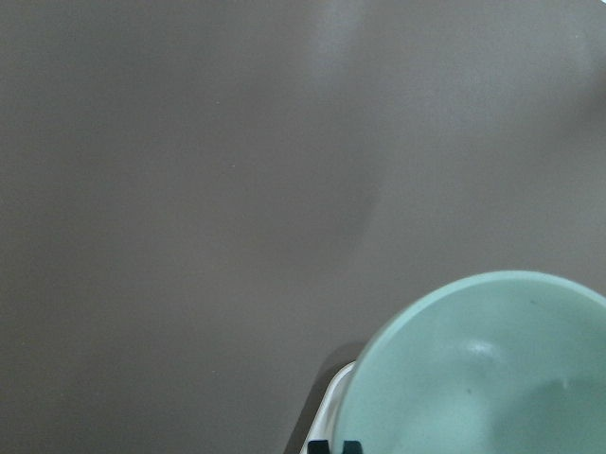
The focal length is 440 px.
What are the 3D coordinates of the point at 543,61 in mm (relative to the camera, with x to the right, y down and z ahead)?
(210, -147, 383)

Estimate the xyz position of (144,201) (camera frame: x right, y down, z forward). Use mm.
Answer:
(-108, -19, 300)

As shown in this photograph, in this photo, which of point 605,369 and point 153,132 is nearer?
point 605,369

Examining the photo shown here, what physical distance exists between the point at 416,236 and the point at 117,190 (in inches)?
8.72

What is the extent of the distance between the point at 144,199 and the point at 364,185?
160 mm

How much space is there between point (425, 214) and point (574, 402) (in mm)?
183

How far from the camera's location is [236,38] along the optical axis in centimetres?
31.9

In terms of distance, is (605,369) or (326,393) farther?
(326,393)

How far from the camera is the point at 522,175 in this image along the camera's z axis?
0.372m

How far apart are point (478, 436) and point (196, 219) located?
0.213 meters

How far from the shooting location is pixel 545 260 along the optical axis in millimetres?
375

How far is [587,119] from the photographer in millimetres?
392

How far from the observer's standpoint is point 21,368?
10.94 inches

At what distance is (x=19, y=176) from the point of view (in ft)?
0.926

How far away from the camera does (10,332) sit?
0.277 meters

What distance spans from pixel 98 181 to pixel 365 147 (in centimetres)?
19.3

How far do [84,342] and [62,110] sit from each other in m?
0.154

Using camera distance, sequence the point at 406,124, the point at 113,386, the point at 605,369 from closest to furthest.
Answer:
1. the point at 605,369
2. the point at 113,386
3. the point at 406,124

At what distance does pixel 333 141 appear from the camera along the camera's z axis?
0.334 m

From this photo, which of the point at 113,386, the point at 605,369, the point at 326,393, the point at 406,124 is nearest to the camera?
the point at 605,369

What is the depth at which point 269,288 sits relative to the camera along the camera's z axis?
1.042 ft

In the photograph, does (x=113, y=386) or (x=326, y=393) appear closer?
(x=113, y=386)

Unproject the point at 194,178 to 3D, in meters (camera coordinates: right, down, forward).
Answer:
(-0.076, -0.036, 0.308)
